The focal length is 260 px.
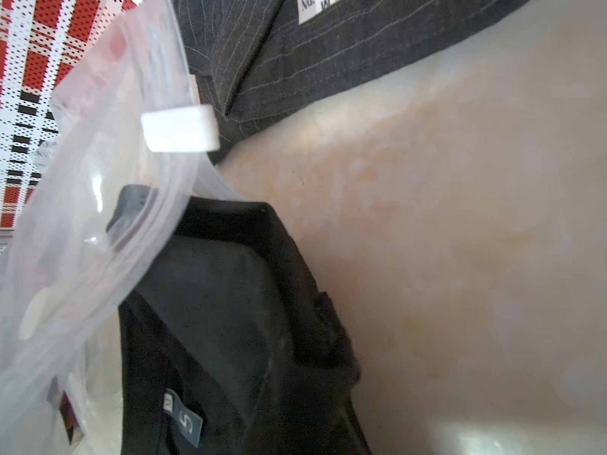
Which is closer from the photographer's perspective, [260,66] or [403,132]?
[403,132]

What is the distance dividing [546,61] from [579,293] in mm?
70

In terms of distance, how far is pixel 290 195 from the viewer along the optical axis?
0.494 ft

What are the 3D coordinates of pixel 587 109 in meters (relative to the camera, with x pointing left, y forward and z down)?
(-0.086, 0.080, -0.034)

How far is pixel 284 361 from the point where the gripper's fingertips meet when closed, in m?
0.03

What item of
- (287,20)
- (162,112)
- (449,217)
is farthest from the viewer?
(287,20)

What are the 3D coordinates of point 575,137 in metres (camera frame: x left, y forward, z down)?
(-0.084, 0.082, -0.026)

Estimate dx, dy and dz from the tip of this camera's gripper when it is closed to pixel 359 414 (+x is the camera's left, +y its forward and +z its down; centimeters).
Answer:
(-2.9, 2.5, 3.2)

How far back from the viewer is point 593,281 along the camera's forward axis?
0.08 metres

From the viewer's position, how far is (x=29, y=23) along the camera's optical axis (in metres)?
0.32

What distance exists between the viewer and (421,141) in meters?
0.11

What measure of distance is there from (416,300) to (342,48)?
0.11 meters

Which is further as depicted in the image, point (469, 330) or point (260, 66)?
point (260, 66)

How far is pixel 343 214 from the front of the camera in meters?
0.13

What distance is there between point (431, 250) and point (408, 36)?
8.0 centimetres

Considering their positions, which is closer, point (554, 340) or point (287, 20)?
point (554, 340)

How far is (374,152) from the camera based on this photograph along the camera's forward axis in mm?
120

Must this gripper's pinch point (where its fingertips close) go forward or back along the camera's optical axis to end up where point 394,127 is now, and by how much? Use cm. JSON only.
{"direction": "forward", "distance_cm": 1.9}

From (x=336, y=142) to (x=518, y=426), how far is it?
0.12 m

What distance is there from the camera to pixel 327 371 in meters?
0.07

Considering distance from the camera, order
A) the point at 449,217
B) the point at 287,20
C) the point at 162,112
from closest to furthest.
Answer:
1. the point at 162,112
2. the point at 449,217
3. the point at 287,20

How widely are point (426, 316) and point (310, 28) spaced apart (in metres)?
0.14

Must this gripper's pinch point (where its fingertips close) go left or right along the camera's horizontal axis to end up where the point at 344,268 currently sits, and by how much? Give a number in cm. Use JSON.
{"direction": "right", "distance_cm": 2.3}

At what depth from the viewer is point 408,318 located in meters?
0.11

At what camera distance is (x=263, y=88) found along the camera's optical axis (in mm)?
147

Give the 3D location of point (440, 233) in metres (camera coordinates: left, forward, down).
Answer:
(-0.054, 0.103, 0.002)

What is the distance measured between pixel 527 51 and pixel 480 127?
0.03 meters
